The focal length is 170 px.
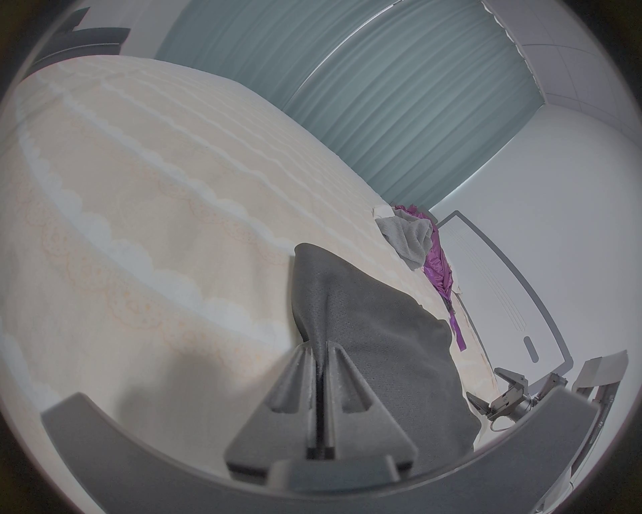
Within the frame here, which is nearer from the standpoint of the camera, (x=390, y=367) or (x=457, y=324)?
(x=390, y=367)

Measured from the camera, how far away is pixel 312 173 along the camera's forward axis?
335 millimetres

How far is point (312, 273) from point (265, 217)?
0.067 metres

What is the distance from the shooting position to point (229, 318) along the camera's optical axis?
0.252 feet

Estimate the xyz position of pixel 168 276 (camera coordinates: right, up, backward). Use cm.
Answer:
(-7.2, -0.9, -6.5)

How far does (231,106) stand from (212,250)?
0.415 m

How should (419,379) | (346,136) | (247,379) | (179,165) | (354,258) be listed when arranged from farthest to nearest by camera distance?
(346,136) > (354,258) > (419,379) > (179,165) > (247,379)

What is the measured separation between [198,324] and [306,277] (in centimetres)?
7.0

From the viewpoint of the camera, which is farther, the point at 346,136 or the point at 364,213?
the point at 346,136

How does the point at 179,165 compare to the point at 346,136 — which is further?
the point at 346,136

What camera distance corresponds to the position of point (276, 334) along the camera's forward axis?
89 millimetres

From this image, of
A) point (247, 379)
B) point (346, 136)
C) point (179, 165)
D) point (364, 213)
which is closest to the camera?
point (247, 379)

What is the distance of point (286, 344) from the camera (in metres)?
0.089

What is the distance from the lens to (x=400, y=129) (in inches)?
47.04

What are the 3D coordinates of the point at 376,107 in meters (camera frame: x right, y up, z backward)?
(0.450, 1.218, -1.103)

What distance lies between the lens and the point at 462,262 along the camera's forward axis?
105.1cm

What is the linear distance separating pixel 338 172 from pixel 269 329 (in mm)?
598

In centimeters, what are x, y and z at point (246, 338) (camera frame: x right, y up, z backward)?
(-3.6, -4.0, -7.6)

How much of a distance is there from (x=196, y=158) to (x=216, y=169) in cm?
2.3

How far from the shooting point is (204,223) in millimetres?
97

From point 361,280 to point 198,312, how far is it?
12.0 centimetres

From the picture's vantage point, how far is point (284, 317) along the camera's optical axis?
9.9cm

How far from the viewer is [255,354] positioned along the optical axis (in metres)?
0.074
